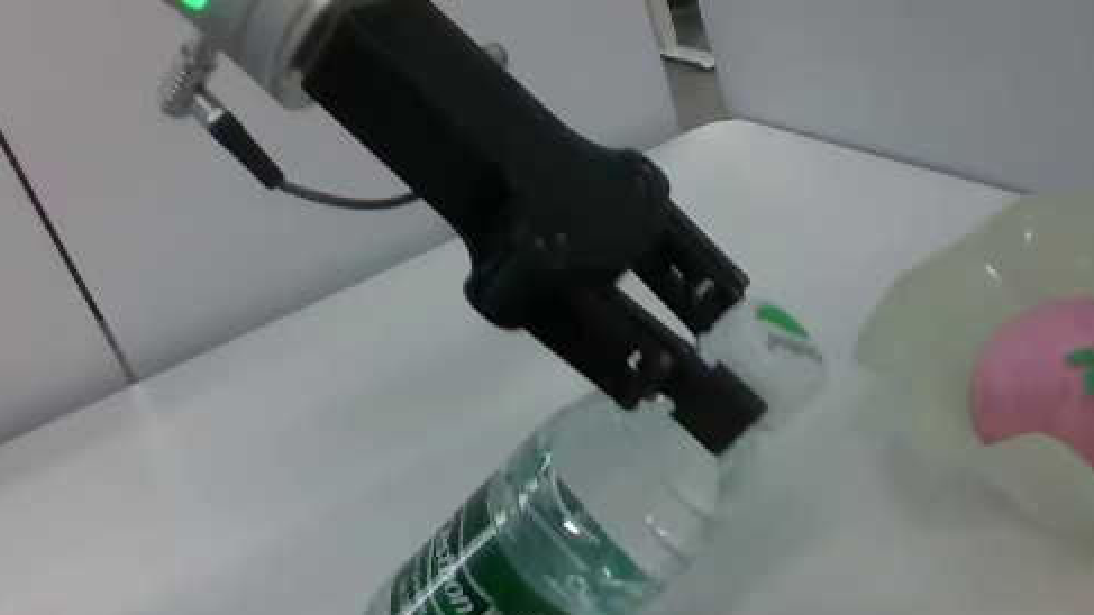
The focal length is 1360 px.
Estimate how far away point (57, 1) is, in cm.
75.8
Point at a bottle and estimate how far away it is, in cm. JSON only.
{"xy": [607, 501], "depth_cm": 38.3}
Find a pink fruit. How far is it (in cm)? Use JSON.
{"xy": [1081, 369], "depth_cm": 43.8}
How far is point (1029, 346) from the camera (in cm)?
45.2
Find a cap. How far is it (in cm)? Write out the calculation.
Location: (758, 340)
Opposite edges: (726, 313), (807, 400)
Span in the image = √((807 − 726)² + (400 − 313)²) = 119 px
Physical span ≈ 3.4 cm
Depth = focal length × physical span ÷ span in the image = 1360 × 3.4 ÷ 119 = 38.9 cm
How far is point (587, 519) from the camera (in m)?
0.385
